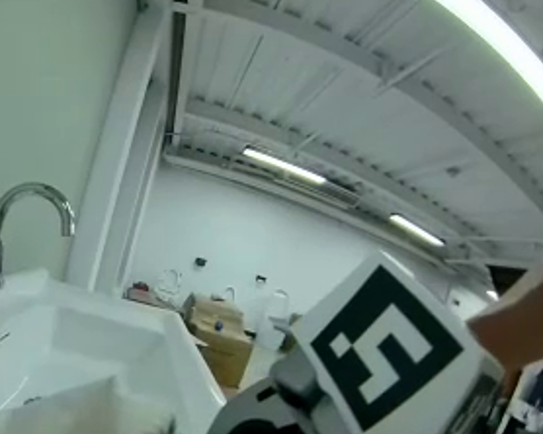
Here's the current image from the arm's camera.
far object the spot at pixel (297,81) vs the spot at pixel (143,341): spot at pixel (297,81)
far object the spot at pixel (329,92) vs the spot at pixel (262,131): spot at pixel (262,131)
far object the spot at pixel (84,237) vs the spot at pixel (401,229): spot at pixel (401,229)
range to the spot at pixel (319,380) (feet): 0.4
